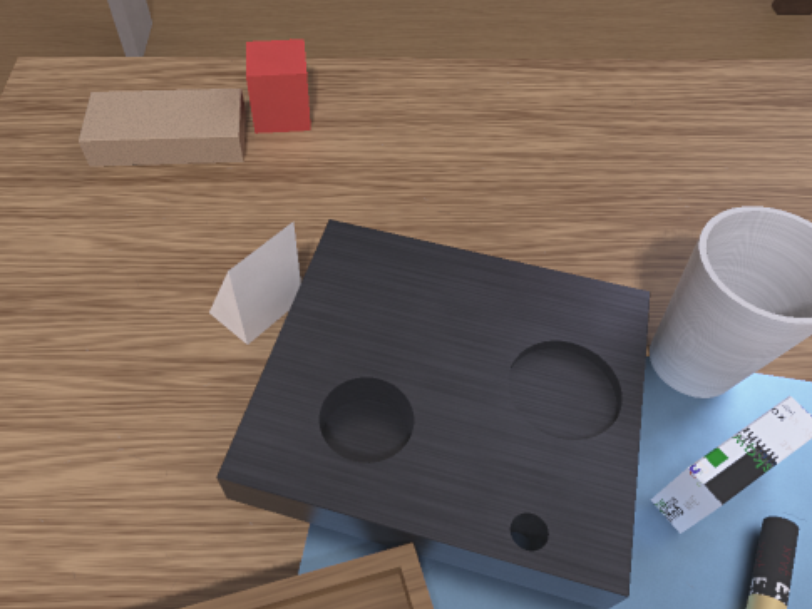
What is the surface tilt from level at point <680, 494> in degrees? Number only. 90
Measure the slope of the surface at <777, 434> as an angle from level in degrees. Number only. 0
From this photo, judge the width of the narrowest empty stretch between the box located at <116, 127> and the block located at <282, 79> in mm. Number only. 6
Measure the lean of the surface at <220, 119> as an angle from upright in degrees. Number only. 90
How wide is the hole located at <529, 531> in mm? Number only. 16
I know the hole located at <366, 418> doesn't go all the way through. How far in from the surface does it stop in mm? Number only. 23
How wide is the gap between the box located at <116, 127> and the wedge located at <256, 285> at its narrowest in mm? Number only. 94
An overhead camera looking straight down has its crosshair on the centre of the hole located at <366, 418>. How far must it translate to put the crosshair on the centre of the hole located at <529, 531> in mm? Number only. 86
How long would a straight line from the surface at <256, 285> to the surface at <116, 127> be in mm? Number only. 176
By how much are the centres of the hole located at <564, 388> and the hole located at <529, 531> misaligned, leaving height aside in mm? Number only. 74
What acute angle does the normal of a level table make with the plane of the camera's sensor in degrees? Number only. 53
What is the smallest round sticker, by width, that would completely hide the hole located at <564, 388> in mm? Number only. 54
